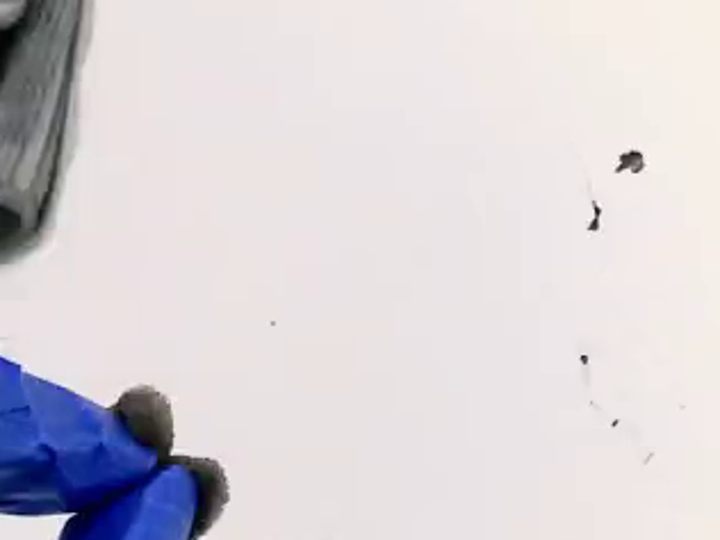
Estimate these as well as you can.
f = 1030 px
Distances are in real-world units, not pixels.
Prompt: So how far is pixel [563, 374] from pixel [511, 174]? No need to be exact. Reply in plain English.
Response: Taking depth into account, pixel [563, 374] and pixel [511, 174] are 3 cm apart.

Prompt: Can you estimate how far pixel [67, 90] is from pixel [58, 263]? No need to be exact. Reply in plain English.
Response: The actual distance between pixel [58, 263] and pixel [67, 90] is close to 5 cm.

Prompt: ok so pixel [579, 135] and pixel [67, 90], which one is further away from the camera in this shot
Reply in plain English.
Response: Comparing how far pixel [579, 135] and pixel [67, 90] are from the camera, the farther is pixel [67, 90].

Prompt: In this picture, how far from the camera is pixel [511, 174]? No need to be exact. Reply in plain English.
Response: The camera is separated from pixel [511, 174] by 16 cm.

